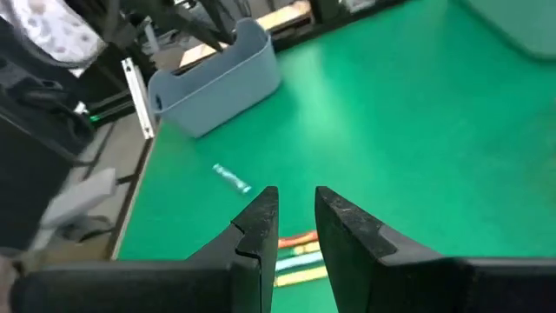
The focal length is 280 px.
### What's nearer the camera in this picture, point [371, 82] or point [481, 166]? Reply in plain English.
That would be point [481, 166].

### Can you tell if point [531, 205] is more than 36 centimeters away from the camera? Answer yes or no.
no

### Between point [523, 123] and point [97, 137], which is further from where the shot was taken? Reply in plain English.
Point [97, 137] is the farther one.

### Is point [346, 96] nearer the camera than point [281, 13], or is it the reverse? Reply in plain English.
Looks like point [346, 96].

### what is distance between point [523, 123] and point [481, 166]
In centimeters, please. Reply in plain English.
roughly 6.1 centimeters

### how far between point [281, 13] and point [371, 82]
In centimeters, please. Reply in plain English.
The distance is about 31.8 centimeters.

